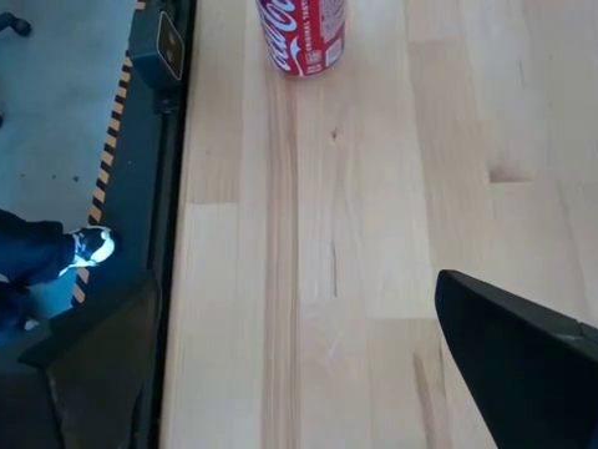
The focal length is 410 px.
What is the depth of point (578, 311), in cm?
26.2
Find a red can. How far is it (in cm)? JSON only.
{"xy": [303, 23], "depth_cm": 29.2}
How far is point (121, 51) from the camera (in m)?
1.46
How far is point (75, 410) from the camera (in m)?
0.06
